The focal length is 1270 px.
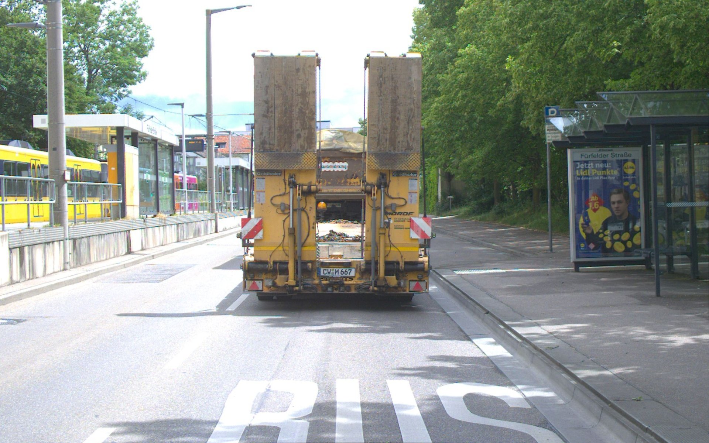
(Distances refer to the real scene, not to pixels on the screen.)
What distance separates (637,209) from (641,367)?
1254 centimetres

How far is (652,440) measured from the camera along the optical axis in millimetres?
7321

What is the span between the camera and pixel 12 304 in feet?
58.4

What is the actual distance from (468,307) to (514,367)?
5.79 m

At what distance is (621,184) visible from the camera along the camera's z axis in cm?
2229

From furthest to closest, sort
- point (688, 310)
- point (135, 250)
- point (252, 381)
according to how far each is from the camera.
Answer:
point (135, 250) → point (688, 310) → point (252, 381)

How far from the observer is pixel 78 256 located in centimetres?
2478

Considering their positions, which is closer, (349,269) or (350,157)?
(349,269)

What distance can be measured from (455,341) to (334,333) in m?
1.45

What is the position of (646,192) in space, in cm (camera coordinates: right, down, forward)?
(518, -42, 2227)

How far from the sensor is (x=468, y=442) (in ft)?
26.6

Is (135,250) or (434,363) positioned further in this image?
(135,250)

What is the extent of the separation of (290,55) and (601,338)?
6171mm

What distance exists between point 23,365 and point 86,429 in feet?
11.5

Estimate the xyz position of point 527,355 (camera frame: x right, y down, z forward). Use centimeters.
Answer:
(170, 134, 1231)

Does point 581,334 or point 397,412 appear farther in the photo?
point 581,334

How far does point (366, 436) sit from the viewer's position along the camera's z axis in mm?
8155

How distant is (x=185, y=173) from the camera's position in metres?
41.6

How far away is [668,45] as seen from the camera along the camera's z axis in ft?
64.3

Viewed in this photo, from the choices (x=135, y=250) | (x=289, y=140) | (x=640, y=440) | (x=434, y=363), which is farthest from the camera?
(x=135, y=250)

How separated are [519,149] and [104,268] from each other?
25.0 meters

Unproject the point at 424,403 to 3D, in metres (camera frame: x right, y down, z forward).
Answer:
(0.55, 1.40, 9.57)

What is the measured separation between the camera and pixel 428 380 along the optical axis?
426 inches
